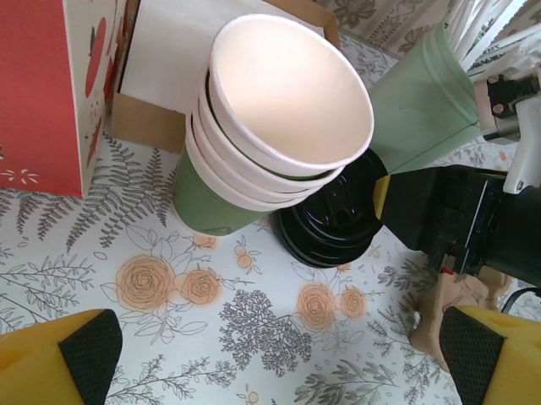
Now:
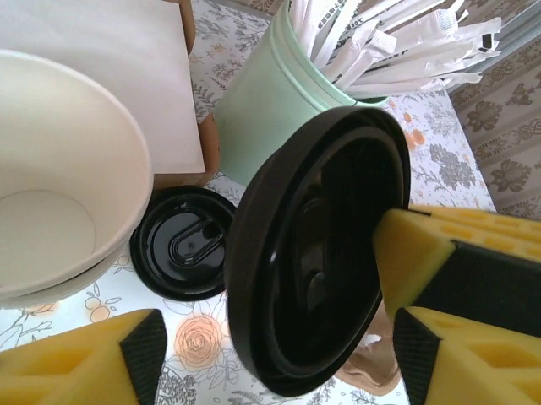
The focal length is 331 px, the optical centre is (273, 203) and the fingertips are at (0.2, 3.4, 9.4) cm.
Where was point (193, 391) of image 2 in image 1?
[310, 348]
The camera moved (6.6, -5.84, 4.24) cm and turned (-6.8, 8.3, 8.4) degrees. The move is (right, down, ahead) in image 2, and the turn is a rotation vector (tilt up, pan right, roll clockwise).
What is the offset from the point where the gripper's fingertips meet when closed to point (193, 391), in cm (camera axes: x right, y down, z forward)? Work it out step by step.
Match in image 1: (310, 348)
Lens distortion: small
With the camera's turn undone = (310, 348) rotated by (6.8, -8.3, -8.4) degrees = (278, 299)
Parallax in y = 299 − 391 = -92 px
Pixels from centre = 299 − 203 = 96 px
Depth = (focal length × move down − pixels from centre × move ahead) / parallax = (331 × (-5.84) − 96 × 4.24) / (-92) = (-1933.04 − 407.04) / (-92) = -2340.08 / (-92) = 25.4 cm
Right of the camera ≈ -6.2 cm
Down from the camera ≈ 14.7 cm
Offset = (right, down, depth) − fingertips = (-6.2, 14.7, 25.4) − (0.2, 3.4, 9.4) = (-6.4, 11.3, 16.0) cm
Would the fingertips close on that exact spot? no
